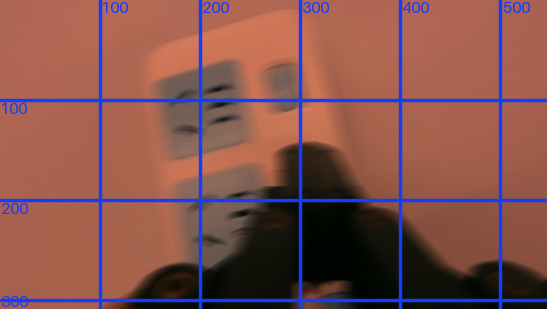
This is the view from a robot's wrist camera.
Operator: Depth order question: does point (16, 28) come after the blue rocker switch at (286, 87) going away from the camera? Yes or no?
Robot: Yes.
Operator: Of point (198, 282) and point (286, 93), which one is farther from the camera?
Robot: Point (286, 93).
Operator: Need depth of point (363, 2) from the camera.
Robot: 14.8 cm.
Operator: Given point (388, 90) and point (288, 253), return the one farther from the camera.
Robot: Point (388, 90).
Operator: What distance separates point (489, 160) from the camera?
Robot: 13.0 cm.
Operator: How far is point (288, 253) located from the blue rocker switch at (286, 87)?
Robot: 7.3 cm.
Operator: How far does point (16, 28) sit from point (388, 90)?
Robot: 20.8 cm.
